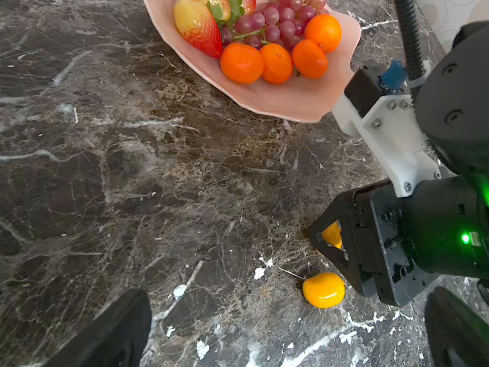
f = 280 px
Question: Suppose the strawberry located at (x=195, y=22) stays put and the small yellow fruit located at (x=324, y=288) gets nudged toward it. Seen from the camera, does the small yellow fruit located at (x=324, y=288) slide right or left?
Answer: left

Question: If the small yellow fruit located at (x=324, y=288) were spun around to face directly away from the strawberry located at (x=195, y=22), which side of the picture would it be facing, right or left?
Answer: right

